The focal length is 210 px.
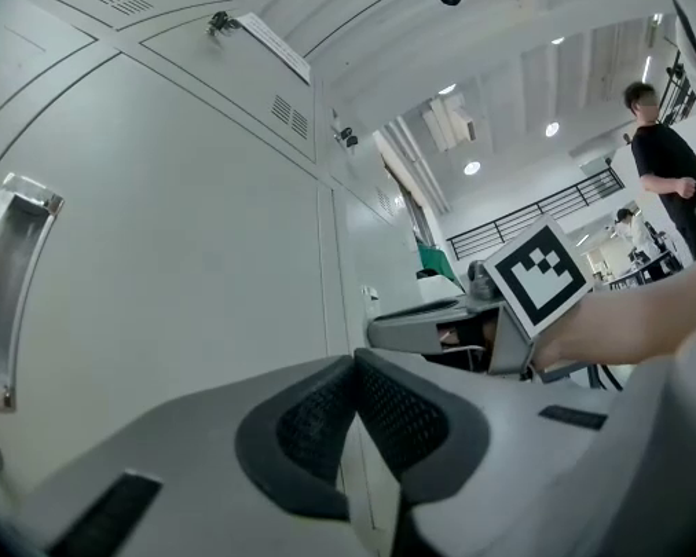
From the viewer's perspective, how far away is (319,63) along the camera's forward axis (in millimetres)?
995

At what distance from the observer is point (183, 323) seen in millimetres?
102

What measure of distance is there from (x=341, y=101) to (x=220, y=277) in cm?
64.6

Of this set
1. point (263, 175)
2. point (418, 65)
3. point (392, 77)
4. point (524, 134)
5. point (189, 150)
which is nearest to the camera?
point (189, 150)

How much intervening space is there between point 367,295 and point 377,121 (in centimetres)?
156.9

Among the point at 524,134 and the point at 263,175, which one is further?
the point at 524,134

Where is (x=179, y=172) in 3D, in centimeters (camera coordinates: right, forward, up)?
(-12.2, 11.3, 7.1)

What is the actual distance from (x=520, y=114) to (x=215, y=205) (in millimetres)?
6476

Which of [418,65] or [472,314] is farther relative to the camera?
[418,65]

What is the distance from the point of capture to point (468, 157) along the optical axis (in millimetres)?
4443

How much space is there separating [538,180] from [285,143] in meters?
7.15

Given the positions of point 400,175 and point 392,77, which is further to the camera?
point 400,175

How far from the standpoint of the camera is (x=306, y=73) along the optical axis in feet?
1.12

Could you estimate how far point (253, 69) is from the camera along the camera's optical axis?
198mm

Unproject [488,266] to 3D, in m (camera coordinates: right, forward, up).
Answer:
(0.097, 0.127, 0.006)

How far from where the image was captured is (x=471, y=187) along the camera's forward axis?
5304 millimetres

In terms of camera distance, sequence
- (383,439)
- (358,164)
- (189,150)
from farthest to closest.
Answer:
(358,164) > (189,150) > (383,439)

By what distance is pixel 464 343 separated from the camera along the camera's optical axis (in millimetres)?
153

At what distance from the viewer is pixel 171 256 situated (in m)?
0.10

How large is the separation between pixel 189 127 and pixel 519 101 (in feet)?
20.41

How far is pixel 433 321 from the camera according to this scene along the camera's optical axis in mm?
160

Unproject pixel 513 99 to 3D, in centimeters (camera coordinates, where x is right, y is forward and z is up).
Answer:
(379.6, 284.1, 390.6)

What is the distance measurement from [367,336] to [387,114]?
5.347ft
